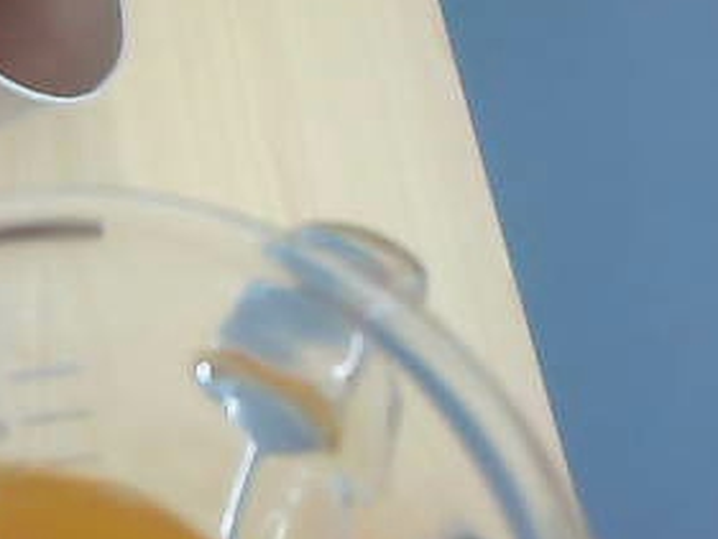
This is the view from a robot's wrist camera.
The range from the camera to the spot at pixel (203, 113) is 20.3 inches.
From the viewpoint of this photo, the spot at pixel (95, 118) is 18.2 inches away.
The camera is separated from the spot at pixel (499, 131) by 30.5 inches.
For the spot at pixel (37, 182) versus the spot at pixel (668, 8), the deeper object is the spot at pixel (668, 8).
